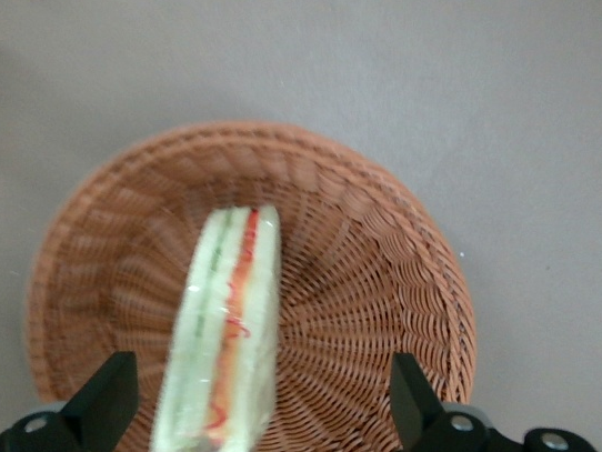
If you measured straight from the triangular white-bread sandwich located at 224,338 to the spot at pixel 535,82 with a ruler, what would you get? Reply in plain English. It's about 26.0 centimetres.
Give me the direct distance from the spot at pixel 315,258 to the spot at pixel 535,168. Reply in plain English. Straight line: 16.5 centimetres.
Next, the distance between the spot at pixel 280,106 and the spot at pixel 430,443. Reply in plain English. Approximately 24.9 centimetres.
